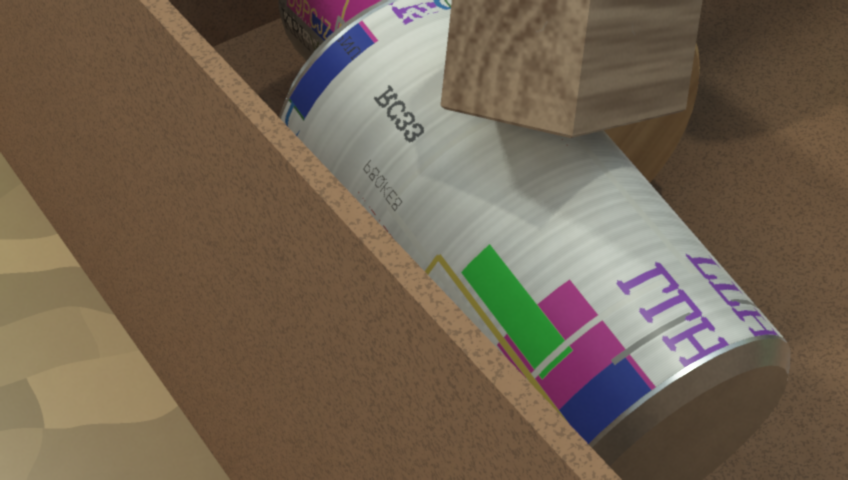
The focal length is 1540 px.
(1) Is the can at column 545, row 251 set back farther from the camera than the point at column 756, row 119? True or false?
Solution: false
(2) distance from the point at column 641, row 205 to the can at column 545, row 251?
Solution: 26 mm
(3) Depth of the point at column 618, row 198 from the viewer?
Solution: 330 mm
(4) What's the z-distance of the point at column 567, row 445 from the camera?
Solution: 197 mm
